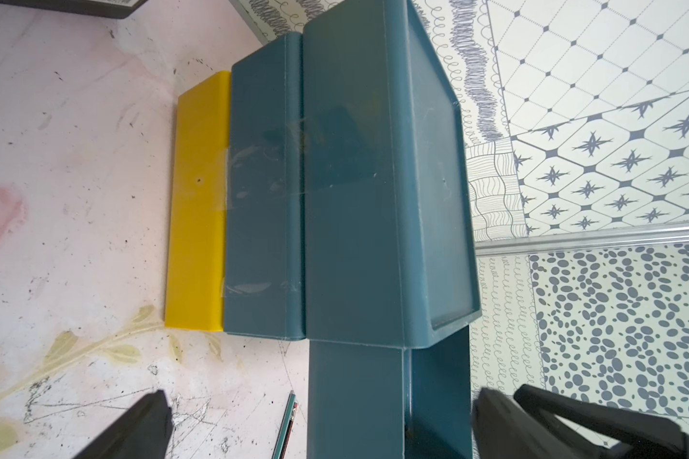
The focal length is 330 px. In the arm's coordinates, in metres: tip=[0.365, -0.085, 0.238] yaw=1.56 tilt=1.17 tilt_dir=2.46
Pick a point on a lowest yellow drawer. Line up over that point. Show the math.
Lowest yellow drawer: at (201, 131)
Going straight down, the gripper lands at: (44, 377)
Offset right in the picture ≈ 0.048 m
Offset up in the picture ≈ 0.180 m
Picture right, in the arm's axes = (cos(yaw), sin(yaw)) = (cos(1.56), sin(1.56)) = (0.011, 1.000)
Picture up, in the arm's axes = (-sin(yaw), cos(yaw)) = (-1.000, 0.011)
Move = offset right × picture right + offset up × picture up = 0.048 × (0.011, 1.000) + 0.180 × (-1.000, 0.011) = (-0.179, 0.050) m
Target = tip + move = (0.365, -0.085) + (-0.179, 0.050) = (0.186, -0.035) m
Distance to move = √((-0.179)² + 0.050²) = 0.186 m
Lined up to begin with (within 0.02 m)? 0.186 ≥ 0.02, so no
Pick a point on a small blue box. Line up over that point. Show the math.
Small blue box: at (262, 290)
Going straight down, the gripper lands at: (44, 377)
Offset right in the picture ≈ 0.068 m
Offset up in the picture ≈ 0.051 m
Picture right, in the arm's axes = (cos(yaw), sin(yaw)) = (cos(1.56), sin(1.56)) = (0.011, 1.000)
Picture up, in the arm's axes = (-sin(yaw), cos(yaw)) = (-1.000, 0.011)
Move = offset right × picture right + offset up × picture up = 0.068 × (0.011, 1.000) + 0.051 × (-1.000, 0.011) = (-0.050, 0.069) m
Target = tip + move = (0.365, -0.085) + (-0.050, 0.069) = (0.315, -0.016) m
Distance to move = √((-0.050)² + 0.069²) = 0.085 m
Lined up to begin with (within 0.02 m)? 0.085 ≥ 0.02, so no
